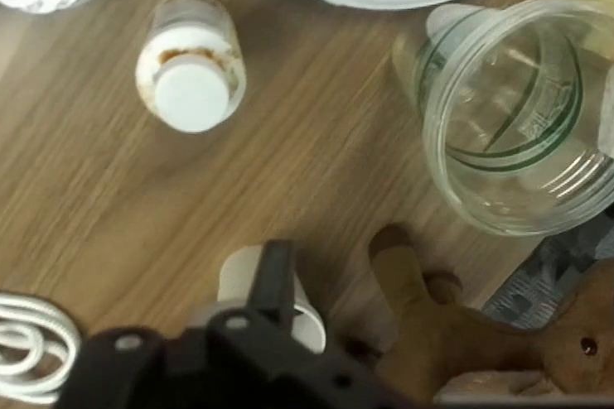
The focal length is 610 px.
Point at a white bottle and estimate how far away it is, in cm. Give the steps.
Location: (191, 64)
Edges: (136, 75), (239, 50)
Size in pixels = √((239 − 136)² + (75 − 50)²) = 106 px
Real size ≈ 4.0 cm
Distance = focal length × real size ÷ size in pixels = 610 × 4.0 ÷ 106 = 23.0 cm
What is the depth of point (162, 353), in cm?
10.8
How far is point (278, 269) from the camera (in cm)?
13.8
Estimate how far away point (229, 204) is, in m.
0.35
